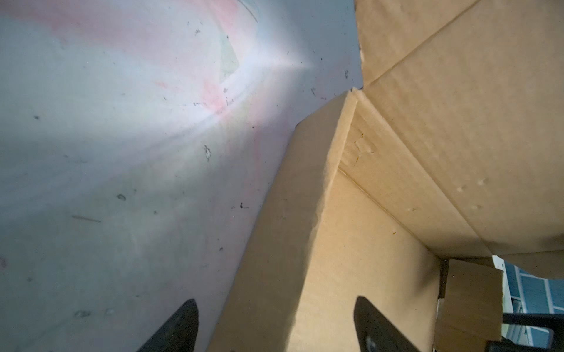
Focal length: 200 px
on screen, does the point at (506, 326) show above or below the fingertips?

The point at (506, 326) appears below the fingertips in the picture.

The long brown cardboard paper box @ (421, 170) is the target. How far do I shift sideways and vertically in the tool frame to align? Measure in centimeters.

The gripper should go 11.4cm right and 3.4cm up.

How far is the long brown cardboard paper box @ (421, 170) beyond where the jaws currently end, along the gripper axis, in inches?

Looks like 3.1in.

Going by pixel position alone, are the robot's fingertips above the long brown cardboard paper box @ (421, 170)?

No.

